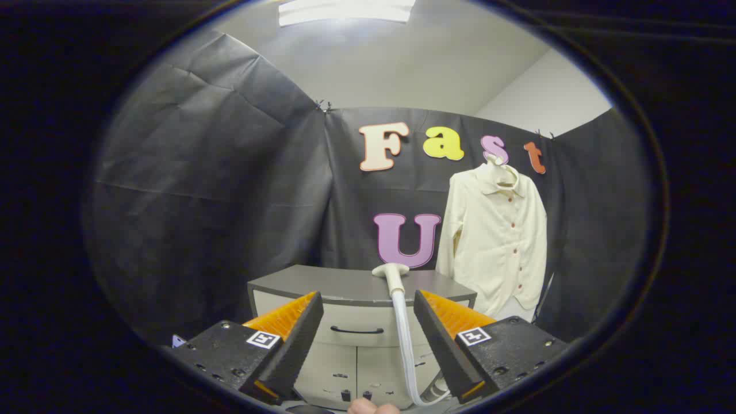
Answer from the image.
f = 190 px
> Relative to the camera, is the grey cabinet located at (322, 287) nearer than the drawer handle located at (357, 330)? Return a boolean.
False
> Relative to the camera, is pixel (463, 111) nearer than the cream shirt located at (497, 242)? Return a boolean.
False
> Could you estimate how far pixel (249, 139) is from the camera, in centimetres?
It's 45.3 cm away.
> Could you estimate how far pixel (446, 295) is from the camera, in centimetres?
Its depth is about 33.9 cm.
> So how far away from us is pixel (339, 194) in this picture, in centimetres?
Maybe 89.5 cm.
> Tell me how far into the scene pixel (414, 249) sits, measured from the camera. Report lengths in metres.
Estimated at 0.862 m.
